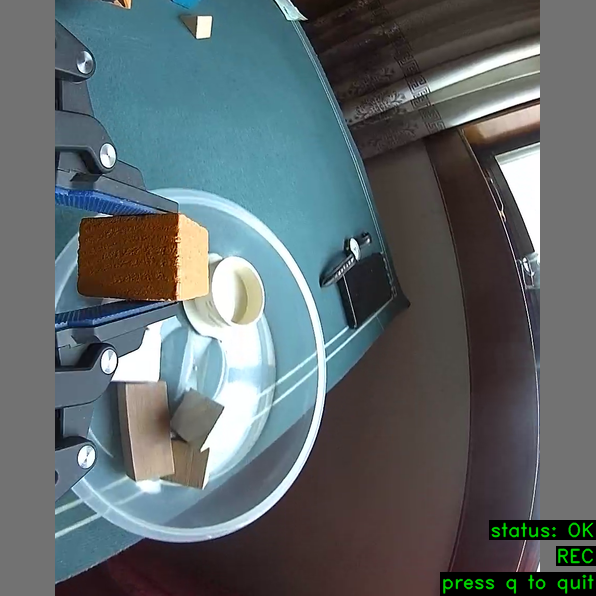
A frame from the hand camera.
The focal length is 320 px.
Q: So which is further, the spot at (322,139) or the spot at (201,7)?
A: The spot at (322,139)
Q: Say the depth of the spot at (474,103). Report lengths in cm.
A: About 59.7 cm
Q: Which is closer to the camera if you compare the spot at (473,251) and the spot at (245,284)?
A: The spot at (245,284)
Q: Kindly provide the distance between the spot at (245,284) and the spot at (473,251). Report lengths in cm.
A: About 48.2 cm
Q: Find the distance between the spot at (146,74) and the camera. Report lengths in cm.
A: About 19.8 cm
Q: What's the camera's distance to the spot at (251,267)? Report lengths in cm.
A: About 23.0 cm
